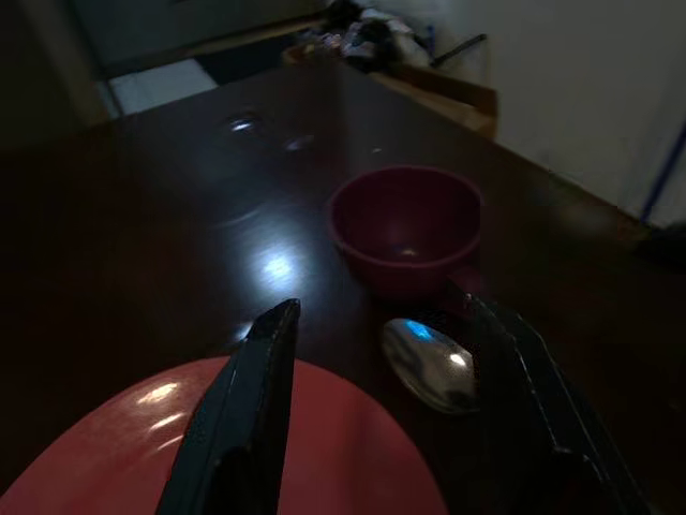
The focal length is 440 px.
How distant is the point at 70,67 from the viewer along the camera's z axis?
0.870 metres

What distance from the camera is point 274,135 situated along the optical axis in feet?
1.575

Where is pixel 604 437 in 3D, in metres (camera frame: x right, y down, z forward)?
(0.039, 0.028, 0.067)

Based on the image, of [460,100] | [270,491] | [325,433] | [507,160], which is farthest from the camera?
[460,100]

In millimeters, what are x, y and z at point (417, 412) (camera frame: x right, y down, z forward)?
(37, 82, 228)

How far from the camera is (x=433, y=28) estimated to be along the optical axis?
137.0 cm

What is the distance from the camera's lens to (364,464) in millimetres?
200

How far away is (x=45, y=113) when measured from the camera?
0.886 m

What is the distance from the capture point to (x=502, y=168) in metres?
0.390

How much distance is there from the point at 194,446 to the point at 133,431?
0.626 ft

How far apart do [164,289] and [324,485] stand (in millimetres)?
191

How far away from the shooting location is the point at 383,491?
0.625 feet

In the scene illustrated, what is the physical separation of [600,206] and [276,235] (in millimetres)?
257

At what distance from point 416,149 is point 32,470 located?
37.4 centimetres

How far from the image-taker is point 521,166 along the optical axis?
1.278 ft

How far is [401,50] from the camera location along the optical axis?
130.7 centimetres

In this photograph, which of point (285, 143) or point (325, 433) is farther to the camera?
point (285, 143)

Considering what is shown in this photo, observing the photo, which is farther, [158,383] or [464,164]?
[464,164]

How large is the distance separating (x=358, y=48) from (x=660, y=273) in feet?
4.109

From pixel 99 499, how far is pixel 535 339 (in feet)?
0.719

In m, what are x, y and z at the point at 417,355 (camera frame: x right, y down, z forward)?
(0.037, 0.052, 0.230)

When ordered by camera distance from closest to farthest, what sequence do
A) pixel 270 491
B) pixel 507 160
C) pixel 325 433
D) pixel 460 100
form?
pixel 270 491 < pixel 325 433 < pixel 507 160 < pixel 460 100
